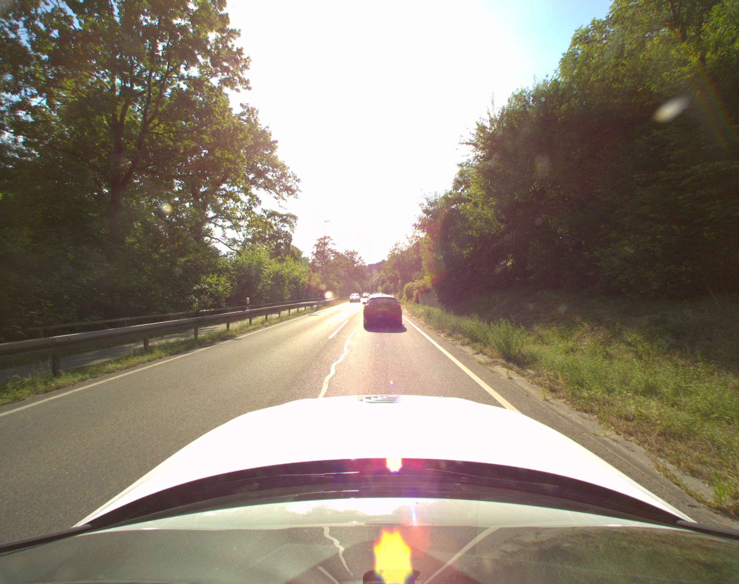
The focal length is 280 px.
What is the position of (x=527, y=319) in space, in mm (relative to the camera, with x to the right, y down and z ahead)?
(4956, 937, 9001)

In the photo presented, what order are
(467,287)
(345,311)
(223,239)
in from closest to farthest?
1. (467,287)
2. (345,311)
3. (223,239)

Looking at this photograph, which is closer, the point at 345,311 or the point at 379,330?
the point at 379,330

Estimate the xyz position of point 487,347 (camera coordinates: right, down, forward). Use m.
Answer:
(2.96, 1.48, 7.25)

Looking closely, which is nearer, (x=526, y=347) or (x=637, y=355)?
(x=637, y=355)

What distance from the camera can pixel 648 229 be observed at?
18.8 feet

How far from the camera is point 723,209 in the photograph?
4930 millimetres

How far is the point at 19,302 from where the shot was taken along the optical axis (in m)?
7.32

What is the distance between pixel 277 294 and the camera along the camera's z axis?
1035 inches

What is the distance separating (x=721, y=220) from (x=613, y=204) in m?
2.09

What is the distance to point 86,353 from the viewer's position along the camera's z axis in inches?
307

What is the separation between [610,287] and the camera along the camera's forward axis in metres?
7.72

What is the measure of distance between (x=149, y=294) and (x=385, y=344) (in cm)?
1097

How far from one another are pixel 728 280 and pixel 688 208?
1625 mm

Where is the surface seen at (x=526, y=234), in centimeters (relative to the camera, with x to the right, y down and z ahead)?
(554, -202, 1011)

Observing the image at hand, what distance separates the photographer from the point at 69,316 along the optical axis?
8.49 meters

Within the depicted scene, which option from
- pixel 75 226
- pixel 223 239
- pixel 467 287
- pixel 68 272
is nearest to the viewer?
pixel 68 272

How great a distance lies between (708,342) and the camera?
13.8ft

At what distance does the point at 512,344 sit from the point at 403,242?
170 feet

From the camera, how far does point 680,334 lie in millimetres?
4773

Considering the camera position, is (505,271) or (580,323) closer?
(580,323)

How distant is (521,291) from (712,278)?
20.0 ft

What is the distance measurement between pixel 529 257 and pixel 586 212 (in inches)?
161
